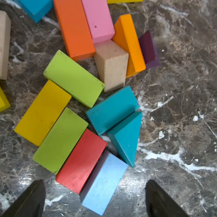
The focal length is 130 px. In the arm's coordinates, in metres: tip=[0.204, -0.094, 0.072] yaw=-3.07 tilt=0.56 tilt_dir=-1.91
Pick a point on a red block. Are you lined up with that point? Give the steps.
Red block: pixel (82, 162)
Going straight down, the gripper lands at: (82, 163)
Offset right in the image ≈ -0.001 m
Offset up in the image ≈ 0.002 m
Image right, in the arm's axes = (cos(yaw), sin(yaw)) = (cos(-3.07), sin(-3.07)) = (-0.997, -0.072)
Image up, in the arm's axes = (-sin(yaw), cos(yaw)) = (0.072, -0.997)
Move = offset right · image right + offset up · image up = -0.001 · (-0.997, -0.072) + 0.002 · (0.072, -0.997) = (0.001, -0.002) m
Goal = tip + move = (0.204, -0.094) + (0.001, -0.002) = (0.205, -0.096) m
Distance to move = √(0.001² + (-0.002)²) = 0.002 m
Lined up (within 0.02 m)? 0.002 < 0.02, so yes
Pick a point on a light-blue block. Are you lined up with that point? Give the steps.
Light-blue block: pixel (103, 184)
Going straight down, the gripper lands at: (82, 163)
Offset right in the image ≈ 0.024 m
Offset up in the image ≈ -0.024 m
Image right, in the arm's axes = (cos(yaw), sin(yaw)) = (cos(-3.07), sin(-3.07)) = (-0.997, -0.072)
Image up, in the arm's axes = (-sin(yaw), cos(yaw)) = (0.072, -0.997)
Move = offset right · image right + offset up · image up = 0.024 · (-0.997, -0.072) + (-0.024) · (0.072, -0.997) = (-0.026, 0.022) m
Goal = tip + move = (0.204, -0.094) + (-0.026, 0.022) = (0.178, -0.072) m
Distance to move = √((-0.026)² + 0.022²) = 0.034 m
Lined up (within 0.02 m)? 0.034 ≥ 0.02, so no
